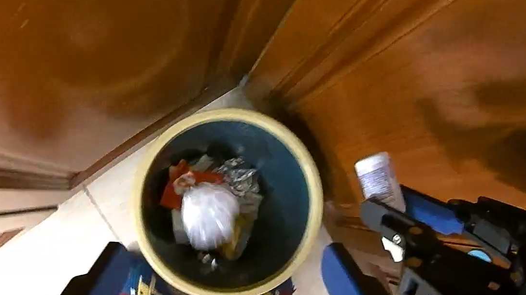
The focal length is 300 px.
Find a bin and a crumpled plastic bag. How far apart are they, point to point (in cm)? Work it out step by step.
Bin: at (307, 228), depth ≈ 36.0 cm
Crumpled plastic bag: at (207, 215), depth ≈ 44.8 cm
Gap in the image plane ≈ 13.0 cm
Depth gap = 44.8 − 36.0 = 8.8 cm
Distance = √(gap in the image plane² + depth gap²) = √(13.0² + 8.8²) = 15.7 cm
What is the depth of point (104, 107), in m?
0.290
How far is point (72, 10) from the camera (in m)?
0.133
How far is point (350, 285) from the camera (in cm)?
8.0
